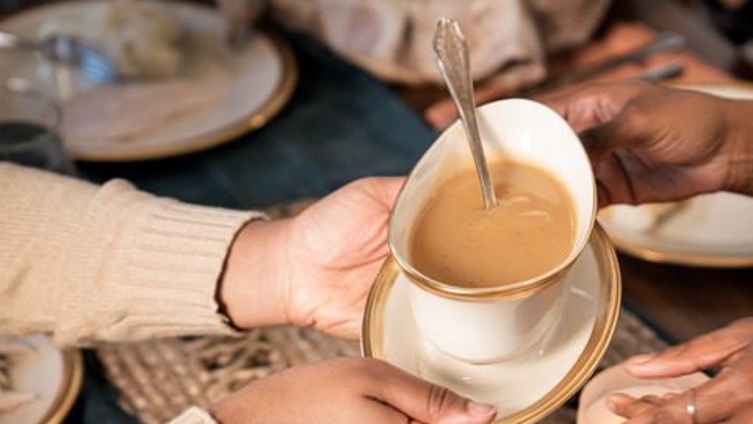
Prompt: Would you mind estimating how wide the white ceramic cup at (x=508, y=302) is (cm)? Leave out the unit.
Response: 10

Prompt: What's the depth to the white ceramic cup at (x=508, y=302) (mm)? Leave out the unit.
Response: 720

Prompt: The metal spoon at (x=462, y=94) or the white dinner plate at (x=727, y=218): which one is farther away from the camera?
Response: white dinner plate

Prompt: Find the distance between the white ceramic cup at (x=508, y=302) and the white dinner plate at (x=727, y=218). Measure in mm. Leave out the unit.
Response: 421

